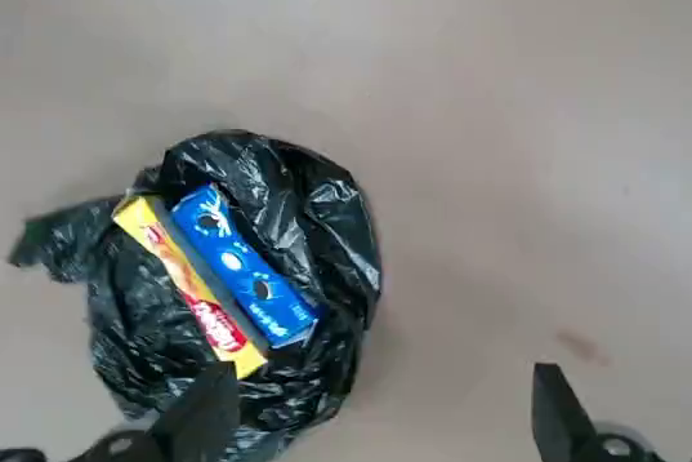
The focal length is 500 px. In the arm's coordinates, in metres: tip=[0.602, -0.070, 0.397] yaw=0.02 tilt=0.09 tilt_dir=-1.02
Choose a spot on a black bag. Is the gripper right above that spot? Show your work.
Black bag: pixel (311, 203)
Spot straight below the gripper: (396, 181)
Gap right in the picture ≈ -0.086 m
Gap up in the picture ≈ -0.014 m
Picture right, in the arm's axes = (cos(yaw), sin(yaw)) = (cos(0.02), sin(0.02)) = (1.000, 0.020)
Picture up, in the arm's axes = (-sin(yaw), cos(yaw)) = (-0.020, 1.000)
Move = gap right · picture right + gap up · picture up = -0.086 · (1.000, 0.020) + (-0.014) · (-0.020, 1.000) = (-0.086, -0.016) m
Goal = tip + move = (0.602, -0.070) + (-0.086, -0.016) = (0.516, -0.086) m
Distance to move = √((-0.086)² + (-0.016)²) = 0.087 m
Lined up (within 0.02 m)? 0.087 ≥ 0.02, so no
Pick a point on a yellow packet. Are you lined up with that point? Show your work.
Yellow packet: pixel (192, 287)
Spot straight below the gripper: (396, 181)
Gap right in the picture ≈ -0.194 m
Gap up in the picture ≈ -0.086 m
Picture right, in the arm's axes = (cos(yaw), sin(yaw)) = (cos(0.02), sin(0.02)) = (1.000, 0.020)
Picture up, in the arm's axes = (-sin(yaw), cos(yaw)) = (-0.020, 1.000)
Move = gap right · picture right + gap up · picture up = -0.194 · (1.000, 0.020) + (-0.086) · (-0.020, 1.000) = (-0.192, -0.090) m
Goal = tip + move = (0.602, -0.070) + (-0.192, -0.090) = (0.410, -0.160) m
Distance to move = √((-0.192)² + (-0.090)²) = 0.212 m
Lined up (within 0.02 m)? 0.212 ≥ 0.02, so no
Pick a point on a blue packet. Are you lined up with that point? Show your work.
Blue packet: pixel (245, 265)
Spot straight below the gripper: (396, 181)
Gap right in the picture ≈ -0.153 m
Gap up in the picture ≈ -0.075 m
Picture right, in the arm's axes = (cos(yaw), sin(yaw)) = (cos(0.02), sin(0.02)) = (1.000, 0.020)
Picture up, in the arm's axes = (-sin(yaw), cos(yaw)) = (-0.020, 1.000)
Move = gap right · picture right + gap up · picture up = -0.153 · (1.000, 0.020) + (-0.075) · (-0.020, 1.000) = (-0.151, -0.078) m
Goal = tip + move = (0.602, -0.070) + (-0.151, -0.078) = (0.451, -0.148) m
Distance to move = √((-0.151)² + (-0.078)²) = 0.170 m
Lined up (within 0.02 m)? 0.170 ≥ 0.02, so no
